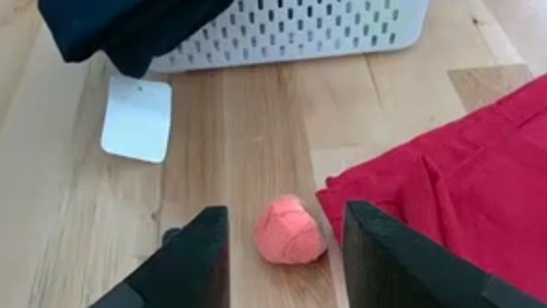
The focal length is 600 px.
Suppose the small white tag at (136, 134) gets flicked horizontally so it leaves the picture as soon as possible. Does it go right or left?
left
If each half of the frame held a separate inventory, which half's inventory, right or left, would contain the small white tag at (136, 134)?
left
